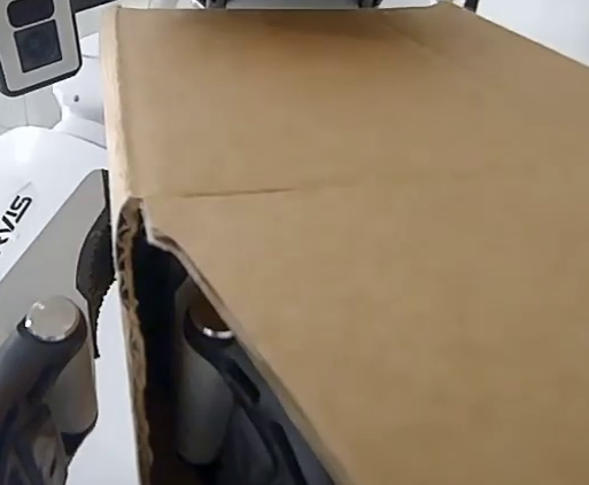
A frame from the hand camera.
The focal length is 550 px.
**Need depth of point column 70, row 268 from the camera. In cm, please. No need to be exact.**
9 centimeters

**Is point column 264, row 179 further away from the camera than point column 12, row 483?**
yes

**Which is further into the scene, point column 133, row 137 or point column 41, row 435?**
point column 133, row 137

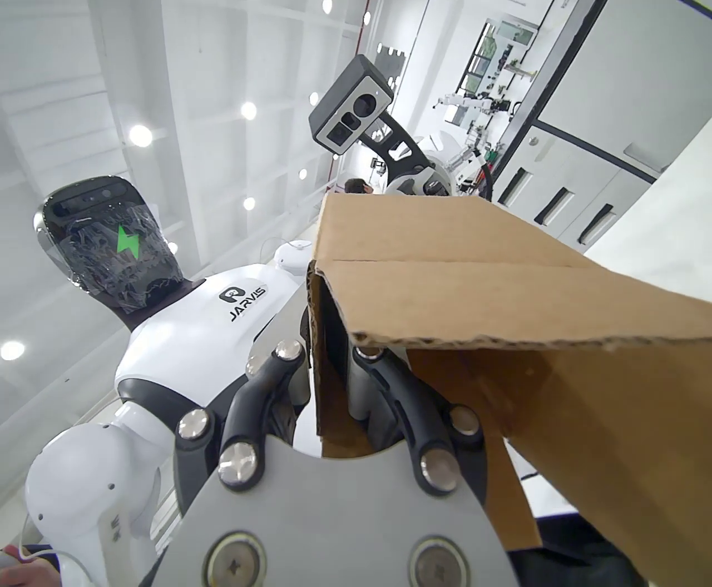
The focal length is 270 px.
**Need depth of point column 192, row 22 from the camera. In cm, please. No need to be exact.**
283 centimeters

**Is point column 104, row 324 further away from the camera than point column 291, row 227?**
no

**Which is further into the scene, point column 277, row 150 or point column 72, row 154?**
point column 277, row 150

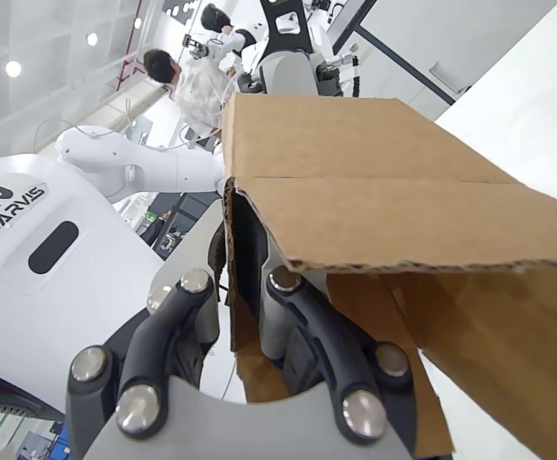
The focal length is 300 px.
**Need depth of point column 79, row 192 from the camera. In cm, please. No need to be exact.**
35 centimeters

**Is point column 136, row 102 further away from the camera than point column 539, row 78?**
yes

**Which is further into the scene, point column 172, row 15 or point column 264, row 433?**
point column 172, row 15

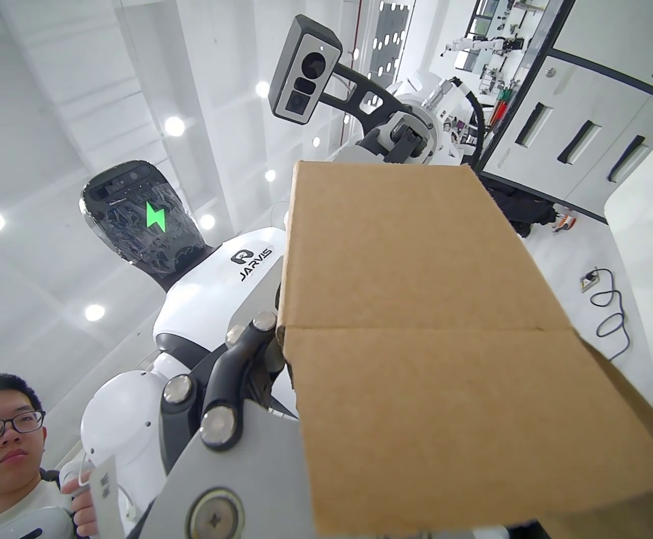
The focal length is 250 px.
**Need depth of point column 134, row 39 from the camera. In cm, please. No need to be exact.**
261 centimeters

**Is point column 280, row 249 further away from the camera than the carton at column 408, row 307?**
yes

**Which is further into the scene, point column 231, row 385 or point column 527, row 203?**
point column 527, row 203

